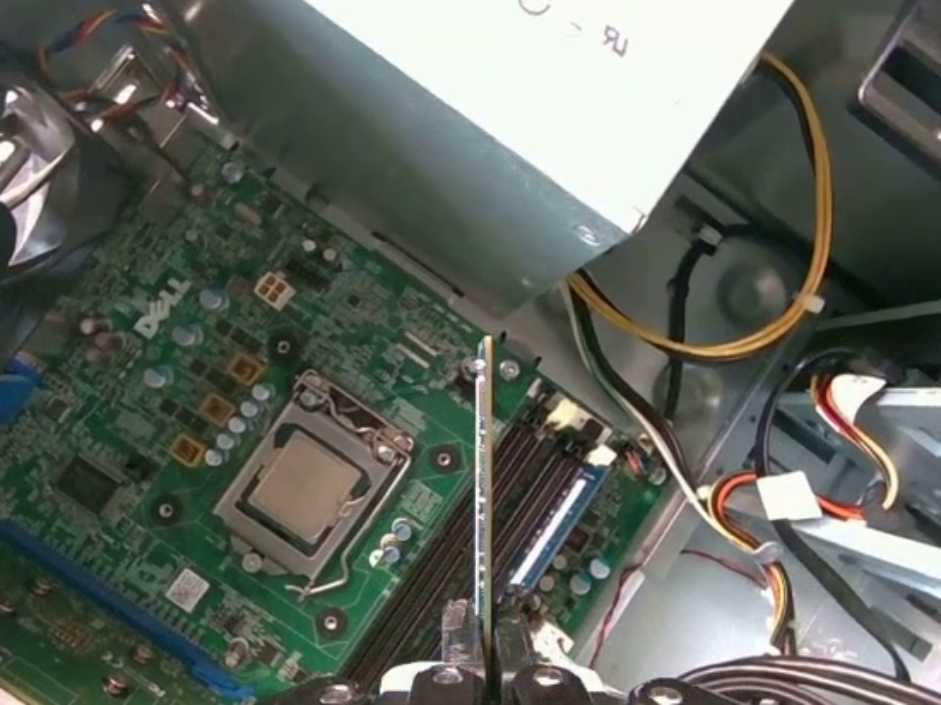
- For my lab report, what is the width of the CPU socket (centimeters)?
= 5.1
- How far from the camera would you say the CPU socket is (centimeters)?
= 25.5
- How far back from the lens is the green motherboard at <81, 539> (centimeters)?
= 25.2
